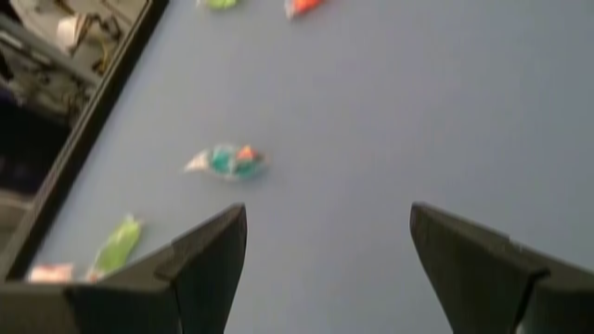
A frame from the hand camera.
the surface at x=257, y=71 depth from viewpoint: 28.4cm
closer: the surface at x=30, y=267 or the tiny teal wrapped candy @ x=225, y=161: the tiny teal wrapped candy @ x=225, y=161
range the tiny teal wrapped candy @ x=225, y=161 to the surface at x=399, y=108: 13.4cm
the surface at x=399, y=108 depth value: 20.8cm
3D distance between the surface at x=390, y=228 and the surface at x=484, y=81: 11.2cm
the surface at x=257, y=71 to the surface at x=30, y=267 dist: 31.7cm
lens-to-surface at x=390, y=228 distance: 18.0cm
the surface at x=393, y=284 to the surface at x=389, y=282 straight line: 0.2cm
